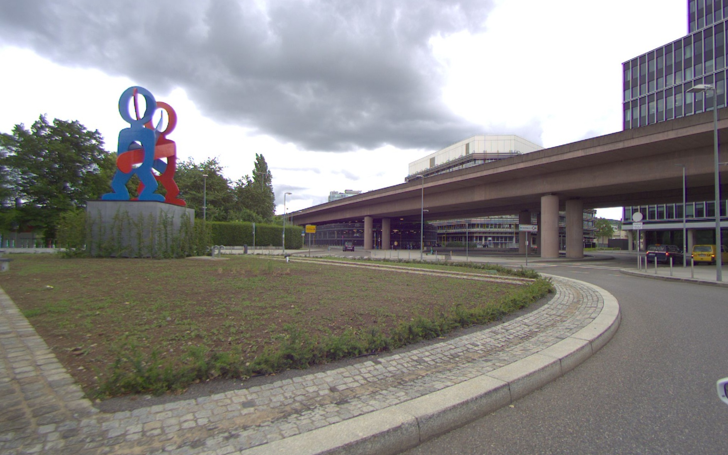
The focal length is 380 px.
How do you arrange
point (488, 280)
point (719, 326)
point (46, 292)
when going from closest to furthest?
1. point (719, 326)
2. point (46, 292)
3. point (488, 280)

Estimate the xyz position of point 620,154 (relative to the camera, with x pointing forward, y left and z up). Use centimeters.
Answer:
(3830, -2595, 711)

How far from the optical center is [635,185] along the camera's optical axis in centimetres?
4223

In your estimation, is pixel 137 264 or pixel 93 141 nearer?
pixel 137 264

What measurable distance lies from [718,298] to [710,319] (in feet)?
13.8

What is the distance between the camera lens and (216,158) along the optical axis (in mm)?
64152

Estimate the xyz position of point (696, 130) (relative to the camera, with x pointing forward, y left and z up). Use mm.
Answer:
(30904, -27135, 7573)

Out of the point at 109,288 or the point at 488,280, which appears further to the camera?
the point at 488,280

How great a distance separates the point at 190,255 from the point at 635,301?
15.9 m

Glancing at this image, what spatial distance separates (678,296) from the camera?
34.5ft

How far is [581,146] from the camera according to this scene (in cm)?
3836

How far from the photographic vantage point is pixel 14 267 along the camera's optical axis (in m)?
11.3

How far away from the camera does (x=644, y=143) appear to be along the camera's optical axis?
34.7 metres

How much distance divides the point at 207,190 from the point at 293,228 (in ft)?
49.5

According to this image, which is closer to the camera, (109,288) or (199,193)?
(109,288)

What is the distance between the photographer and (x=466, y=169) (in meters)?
52.9

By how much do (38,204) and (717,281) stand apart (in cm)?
5733

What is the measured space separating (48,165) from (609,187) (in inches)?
2465

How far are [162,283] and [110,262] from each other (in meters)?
6.16

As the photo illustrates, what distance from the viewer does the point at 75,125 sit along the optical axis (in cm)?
4540

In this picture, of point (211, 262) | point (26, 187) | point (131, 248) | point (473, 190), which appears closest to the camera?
point (211, 262)

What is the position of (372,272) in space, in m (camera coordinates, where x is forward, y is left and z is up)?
(12.12, -0.29, -1.38)

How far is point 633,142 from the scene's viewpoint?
34.8 metres
